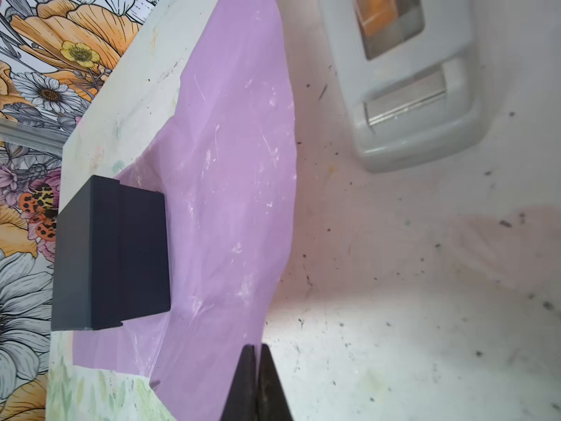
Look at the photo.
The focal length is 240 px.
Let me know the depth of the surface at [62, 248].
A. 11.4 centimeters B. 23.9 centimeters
B
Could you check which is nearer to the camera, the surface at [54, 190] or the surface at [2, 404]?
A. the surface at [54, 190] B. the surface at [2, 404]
B
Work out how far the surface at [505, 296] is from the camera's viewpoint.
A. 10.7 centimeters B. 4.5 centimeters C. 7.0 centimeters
A
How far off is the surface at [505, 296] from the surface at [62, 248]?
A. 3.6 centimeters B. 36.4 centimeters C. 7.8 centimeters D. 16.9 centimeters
B
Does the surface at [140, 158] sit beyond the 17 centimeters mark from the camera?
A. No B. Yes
B
